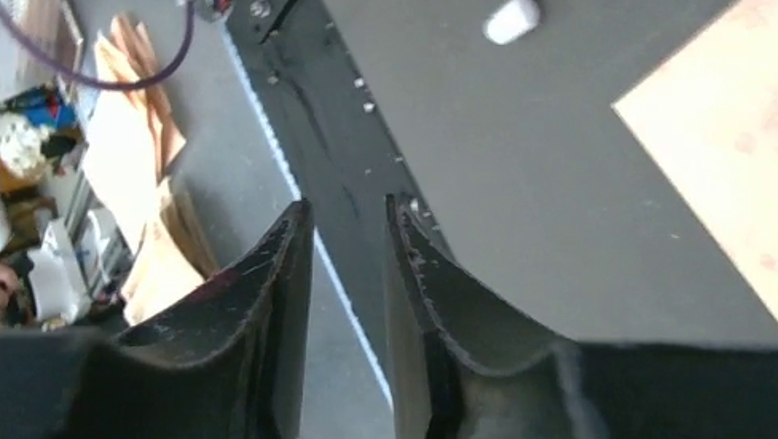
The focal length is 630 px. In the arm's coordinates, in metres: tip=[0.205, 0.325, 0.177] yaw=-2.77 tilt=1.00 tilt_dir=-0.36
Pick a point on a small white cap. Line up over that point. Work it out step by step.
Small white cap: pixel (515, 18)
Going straight down, the gripper lands at: (656, 107)
Gap right in the picture ~ -0.064 m
Gap up in the picture ~ 0.030 m
Picture right, in the arm's axes = (cos(yaw), sin(yaw)) = (cos(-2.77), sin(-2.77)) = (-0.932, -0.363)
Picture up, in the arm's axes = (-sin(yaw), cos(yaw)) = (0.363, -0.932)
Move = gap right * picture right + gap up * picture up = -0.064 * (-0.932, -0.363) + 0.030 * (0.363, -0.932) = (0.071, -0.005) m
Target = tip + move = (0.205, 0.325) + (0.071, -0.005) = (0.276, 0.320) m
Length of the move = sqrt(0.071**2 + (-0.005)**2) = 0.071 m
Already lined up (within 0.02 m)? 0.071 >= 0.02, so no
